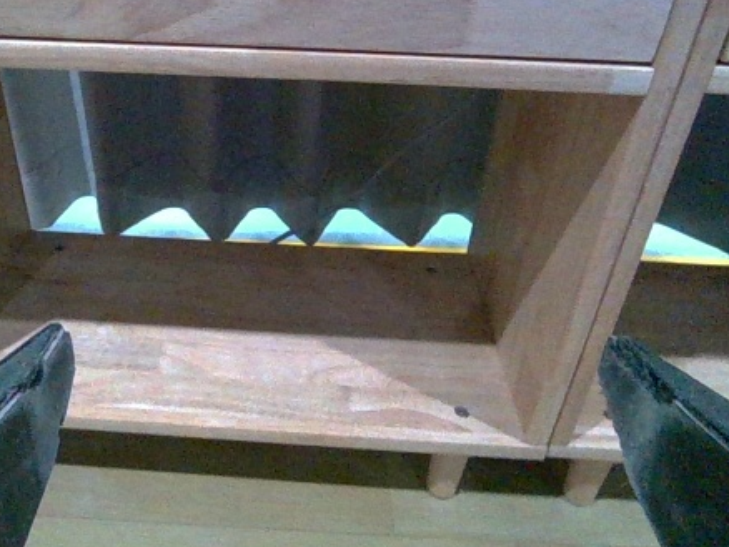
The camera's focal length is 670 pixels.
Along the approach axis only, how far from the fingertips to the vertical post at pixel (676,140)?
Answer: Something like 301 mm.
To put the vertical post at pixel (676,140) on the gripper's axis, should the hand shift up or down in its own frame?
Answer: Go down.
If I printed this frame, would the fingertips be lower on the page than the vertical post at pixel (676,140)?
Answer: Yes.
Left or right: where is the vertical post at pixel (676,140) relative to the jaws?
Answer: right
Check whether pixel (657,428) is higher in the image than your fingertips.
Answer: No.
